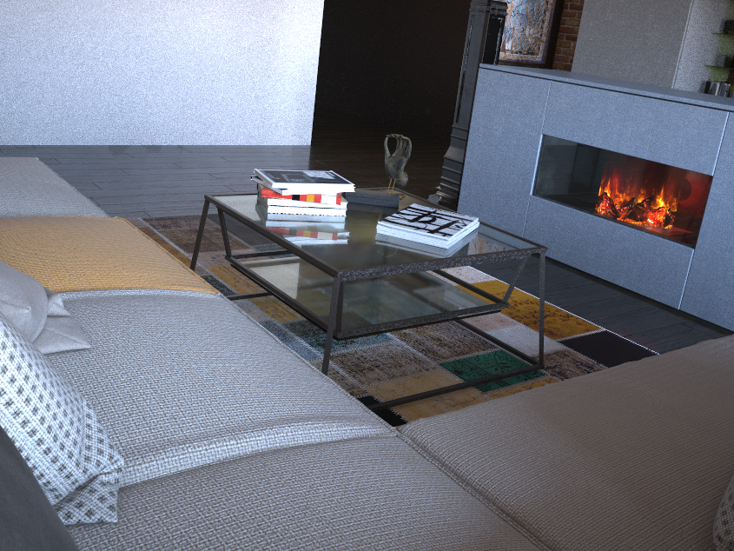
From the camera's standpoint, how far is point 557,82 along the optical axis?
3.51 metres

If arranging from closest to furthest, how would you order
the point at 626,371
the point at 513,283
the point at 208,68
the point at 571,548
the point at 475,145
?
the point at 571,548 < the point at 626,371 < the point at 513,283 < the point at 475,145 < the point at 208,68

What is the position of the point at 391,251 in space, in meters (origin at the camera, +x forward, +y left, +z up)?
(2.08, -0.07, 0.06)

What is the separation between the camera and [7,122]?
4.67 m

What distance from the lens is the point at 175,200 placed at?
12.9 ft

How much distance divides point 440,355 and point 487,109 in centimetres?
185

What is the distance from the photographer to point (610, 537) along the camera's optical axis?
3.40 ft

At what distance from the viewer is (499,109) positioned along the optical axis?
382 cm

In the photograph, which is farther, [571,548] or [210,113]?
[210,113]

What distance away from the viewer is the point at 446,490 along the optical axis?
1105 millimetres

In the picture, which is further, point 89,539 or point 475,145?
point 475,145

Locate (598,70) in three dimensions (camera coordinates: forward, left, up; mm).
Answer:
(6032, -1821, 1613)

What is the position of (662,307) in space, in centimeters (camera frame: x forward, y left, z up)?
(319, -122, -13)

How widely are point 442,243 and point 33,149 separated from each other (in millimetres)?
3420

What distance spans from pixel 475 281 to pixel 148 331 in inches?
79.1

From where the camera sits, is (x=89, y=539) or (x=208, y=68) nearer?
(x=89, y=539)

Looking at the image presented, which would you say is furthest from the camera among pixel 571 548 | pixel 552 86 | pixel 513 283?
pixel 552 86

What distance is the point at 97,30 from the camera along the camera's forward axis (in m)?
4.79

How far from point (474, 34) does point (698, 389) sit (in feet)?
10.1

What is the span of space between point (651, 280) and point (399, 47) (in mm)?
4745

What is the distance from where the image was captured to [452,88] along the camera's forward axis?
6.80 meters

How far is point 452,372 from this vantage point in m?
2.34

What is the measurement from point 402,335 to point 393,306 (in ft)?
1.02
